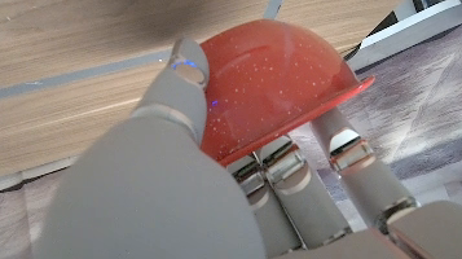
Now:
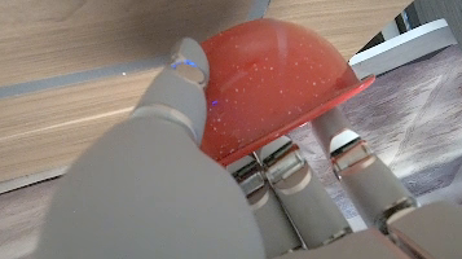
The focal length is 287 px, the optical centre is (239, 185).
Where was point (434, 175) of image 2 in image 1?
[445, 151]
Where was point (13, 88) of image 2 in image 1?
[71, 75]
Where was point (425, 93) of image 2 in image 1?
[437, 72]
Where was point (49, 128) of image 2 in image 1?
[94, 112]
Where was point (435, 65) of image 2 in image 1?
[447, 44]
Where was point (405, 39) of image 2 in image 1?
[417, 19]
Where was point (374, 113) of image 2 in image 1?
[387, 93]
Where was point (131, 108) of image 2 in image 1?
hidden
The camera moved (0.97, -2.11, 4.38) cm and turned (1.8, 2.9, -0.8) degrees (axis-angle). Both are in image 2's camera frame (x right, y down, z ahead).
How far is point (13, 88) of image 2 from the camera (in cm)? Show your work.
Match in image 1: (71, 75)
Lens distortion: small, but non-square pixels can throw off triangulation
Estimated depth ≈ 25.7 cm
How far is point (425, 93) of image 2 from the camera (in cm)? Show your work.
Match in image 1: (437, 72)
Lens distortion: small, but non-square pixels can throw off triangulation
Estimated depth ≈ 58.7 cm
